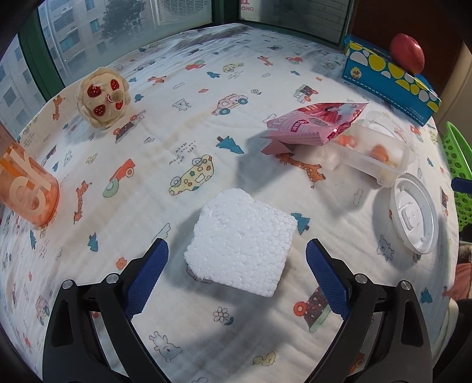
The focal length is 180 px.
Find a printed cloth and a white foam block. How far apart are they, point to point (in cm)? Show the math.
Printed cloth: pixel (183, 124), depth ≈ 19.3 cm
White foam block: pixel (240, 243), depth ≈ 10.7 cm
Difference in the image plane ≈ 12.6 cm
Depth difference = 19.3 - 10.7 = 8.6 cm
Straight-line distance = √(difference in the image plane² + depth difference²) = √(12.6² + 8.6²) = 15.3 cm
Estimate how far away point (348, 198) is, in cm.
14.8
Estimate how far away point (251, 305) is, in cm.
11.0
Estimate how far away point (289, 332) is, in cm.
9.8
